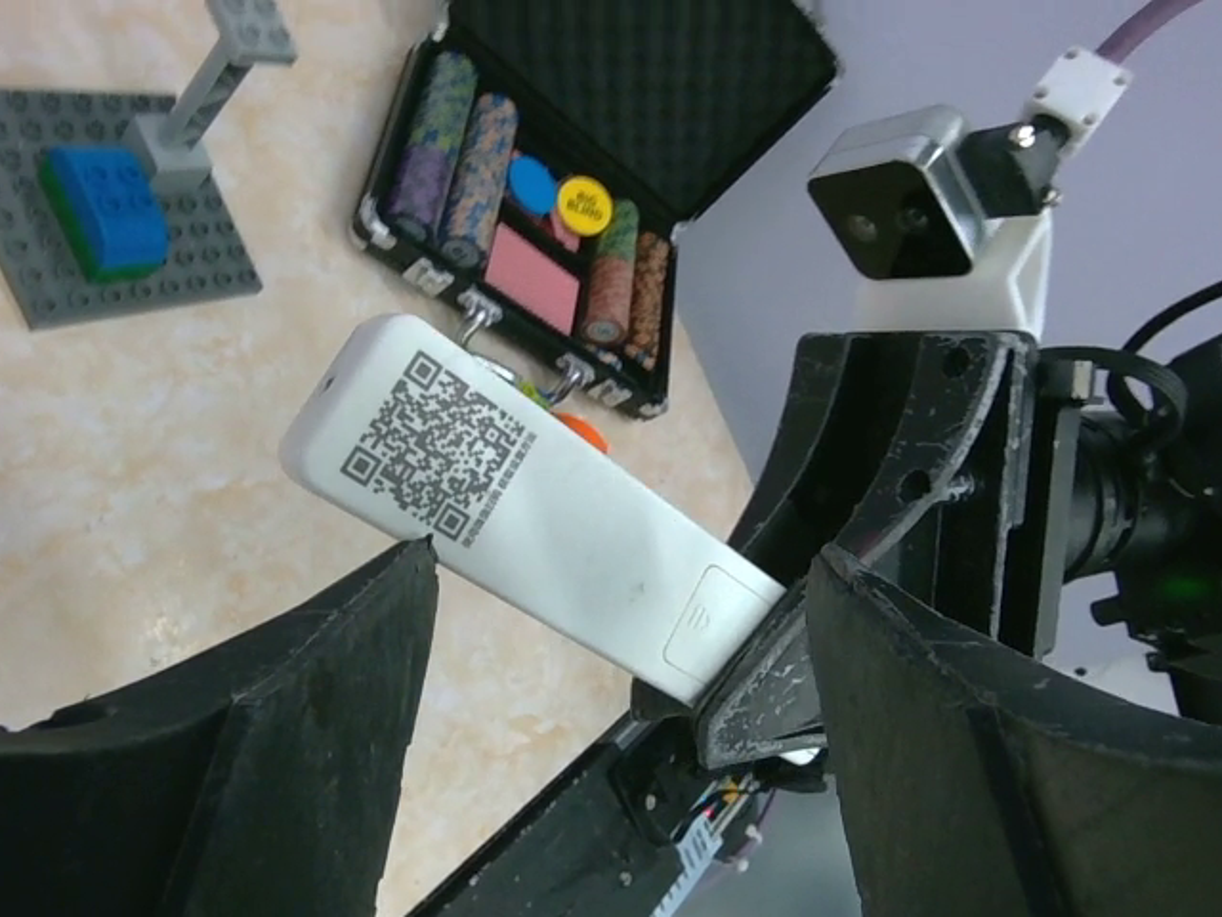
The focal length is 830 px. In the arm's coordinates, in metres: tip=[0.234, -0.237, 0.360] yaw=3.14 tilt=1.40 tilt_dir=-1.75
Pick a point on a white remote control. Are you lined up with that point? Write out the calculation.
White remote control: pixel (422, 444)
Where the gripper would land if lowered vertically: (544, 588)
Gap right in the picture ≈ -0.033 m
Gap up in the picture ≈ 0.017 m
Picture right, in the arm's axes = (cos(yaw), sin(yaw)) = (cos(3.14), sin(3.14)) = (-1.000, 0.002)
Picture up, in the arm's axes = (-sin(yaw), cos(yaw)) = (-0.002, -1.000)
Move = gap right × picture right + gap up × picture up = -0.033 × (-1.000, 0.002) + 0.017 × (-0.002, -1.000) = (0.033, -0.017) m
Target = tip + move = (0.234, -0.237) + (0.033, -0.017) = (0.267, -0.254) m
Length of the move = √(0.033² + (-0.017)²) = 0.037 m
Lined up (within 0.02 m)? 0.037 ≥ 0.02, so no
